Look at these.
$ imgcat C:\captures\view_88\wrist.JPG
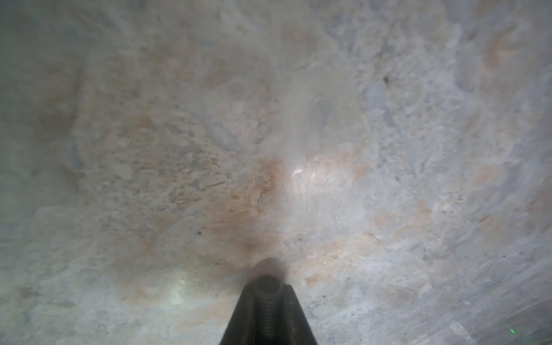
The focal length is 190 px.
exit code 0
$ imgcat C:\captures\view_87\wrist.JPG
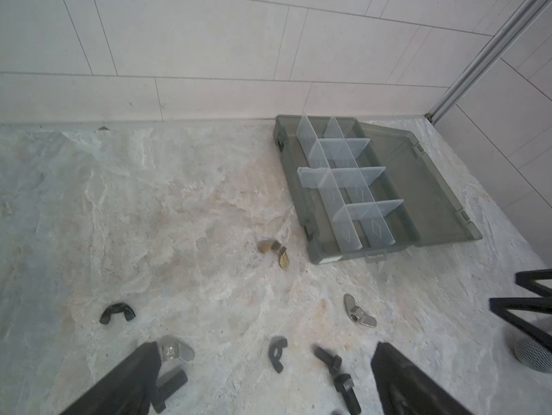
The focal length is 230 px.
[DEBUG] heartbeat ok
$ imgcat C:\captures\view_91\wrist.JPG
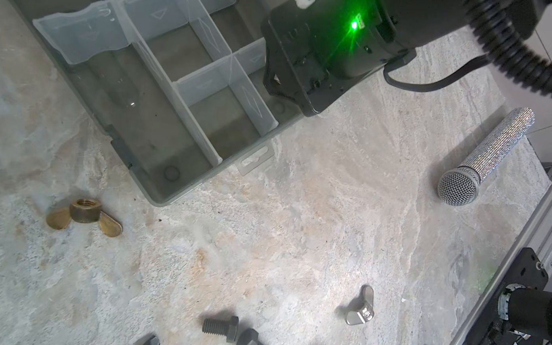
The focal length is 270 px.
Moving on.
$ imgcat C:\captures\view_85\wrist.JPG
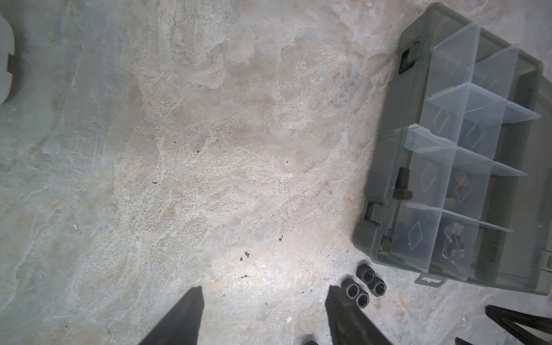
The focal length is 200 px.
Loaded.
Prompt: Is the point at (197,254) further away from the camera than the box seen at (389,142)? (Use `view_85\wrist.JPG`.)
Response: no

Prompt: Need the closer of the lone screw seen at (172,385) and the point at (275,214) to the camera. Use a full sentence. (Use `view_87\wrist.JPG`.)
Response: Weighing the lone screw seen at (172,385) against the point at (275,214) for camera distance, the nearer is the lone screw seen at (172,385).

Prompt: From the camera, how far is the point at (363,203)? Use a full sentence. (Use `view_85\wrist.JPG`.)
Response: The image puts the point at (363,203) at a depth of 10.9 inches.

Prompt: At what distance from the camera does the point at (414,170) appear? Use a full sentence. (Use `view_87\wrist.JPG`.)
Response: Looking through the camera, the point at (414,170) is about 23.1 inches away.

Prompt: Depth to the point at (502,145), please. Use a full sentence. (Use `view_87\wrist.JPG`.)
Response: Measured from the camera, the point at (502,145) is 25.4 inches away.

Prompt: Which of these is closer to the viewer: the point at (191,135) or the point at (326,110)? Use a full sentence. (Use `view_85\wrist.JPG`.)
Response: Comparing how far the point at (191,135) and the point at (326,110) are from the camera, the nearer is the point at (191,135).

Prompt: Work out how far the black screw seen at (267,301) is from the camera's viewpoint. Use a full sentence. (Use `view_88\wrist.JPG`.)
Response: The image puts the black screw seen at (267,301) at a depth of 3.4 inches.

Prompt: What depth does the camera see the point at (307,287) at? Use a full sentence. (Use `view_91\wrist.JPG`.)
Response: Looking through the camera, the point at (307,287) is about 11.7 inches away.

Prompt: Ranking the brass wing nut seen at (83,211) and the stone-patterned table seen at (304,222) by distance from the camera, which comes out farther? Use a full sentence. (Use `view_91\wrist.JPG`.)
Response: Checking the brass wing nut seen at (83,211) against the stone-patterned table seen at (304,222), the farther from the camera turns out to be the stone-patterned table.

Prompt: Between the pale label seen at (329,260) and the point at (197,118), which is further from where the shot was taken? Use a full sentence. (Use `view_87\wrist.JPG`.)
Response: Of the point at (197,118) and the pale label seen at (329,260), the one with the larger depth is the point at (197,118).

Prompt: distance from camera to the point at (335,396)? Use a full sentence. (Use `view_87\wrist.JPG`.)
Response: The point at (335,396) is at a depth of 11.6 inches.

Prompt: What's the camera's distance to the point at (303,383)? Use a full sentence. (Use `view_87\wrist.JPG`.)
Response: The range from the camera to the point at (303,383) is 11.6 inches.

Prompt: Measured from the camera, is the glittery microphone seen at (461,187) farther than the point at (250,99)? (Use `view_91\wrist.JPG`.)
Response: yes

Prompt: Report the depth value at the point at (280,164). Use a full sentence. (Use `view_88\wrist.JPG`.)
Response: Relative to the camera, the point at (280,164) sits at a depth of 2.6 inches.

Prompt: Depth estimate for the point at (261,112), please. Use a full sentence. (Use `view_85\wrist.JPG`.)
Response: The image puts the point at (261,112) at a depth of 9.7 inches.

